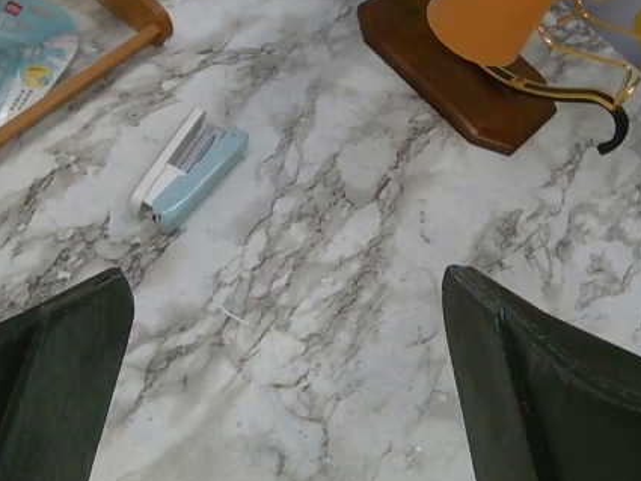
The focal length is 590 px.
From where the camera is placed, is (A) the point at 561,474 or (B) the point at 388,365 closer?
(A) the point at 561,474

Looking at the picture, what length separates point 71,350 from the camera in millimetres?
112

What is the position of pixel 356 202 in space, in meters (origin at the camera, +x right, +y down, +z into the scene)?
(0.030, -0.032, 0.501)

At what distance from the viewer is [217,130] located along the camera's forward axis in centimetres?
46.5

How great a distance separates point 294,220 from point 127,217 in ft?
0.423

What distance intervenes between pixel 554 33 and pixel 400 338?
0.435m

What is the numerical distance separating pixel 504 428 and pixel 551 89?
0.511 meters

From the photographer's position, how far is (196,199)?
1.459ft

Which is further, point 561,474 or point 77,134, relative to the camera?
point 77,134

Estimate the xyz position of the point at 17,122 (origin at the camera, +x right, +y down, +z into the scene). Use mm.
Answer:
(-217, -84, 415)

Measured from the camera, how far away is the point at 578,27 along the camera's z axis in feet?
2.269

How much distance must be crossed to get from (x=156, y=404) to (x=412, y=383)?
185 millimetres

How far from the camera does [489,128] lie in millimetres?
557

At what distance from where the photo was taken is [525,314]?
0.108m

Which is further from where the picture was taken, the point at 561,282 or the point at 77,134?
the point at 561,282

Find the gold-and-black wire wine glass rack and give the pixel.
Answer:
(415,49)

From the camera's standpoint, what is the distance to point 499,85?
585mm

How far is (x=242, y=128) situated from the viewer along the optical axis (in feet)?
1.641
